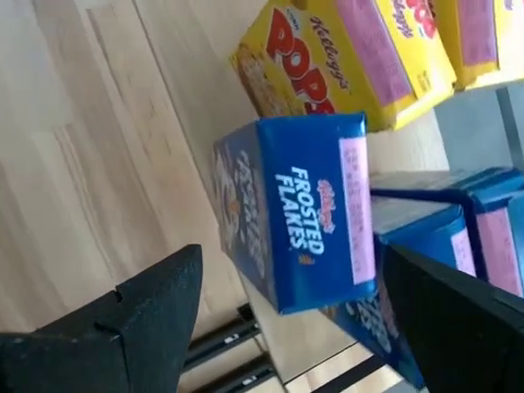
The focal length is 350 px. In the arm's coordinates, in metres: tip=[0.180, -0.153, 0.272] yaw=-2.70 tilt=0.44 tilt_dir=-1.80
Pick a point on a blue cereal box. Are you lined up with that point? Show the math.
Blue cereal box: at (306, 213)
Going straight down, the gripper lands at: (276, 246)
Offset right in the picture ≈ 0.010 m
Offset up in the picture ≈ 0.012 m
Picture right, in the arm's axes = (cos(yaw), sin(yaw)) = (cos(-2.70), sin(-2.70)) = (-0.904, -0.427)
Picture up, in the arm's axes = (-sin(yaw), cos(yaw)) = (0.427, -0.904)
Move = offset right × picture right + offset up × picture up = 0.010 × (-0.904, -0.427) + 0.012 × (0.427, -0.904) = (-0.004, -0.015) m
Target = tip + move = (0.180, -0.153) + (-0.004, -0.015) = (0.176, -0.168) m
Length of the move = √((-0.004)² + (-0.015)²) = 0.016 m
Lined up (within 0.02 m)? 0.016 < 0.02, so yes
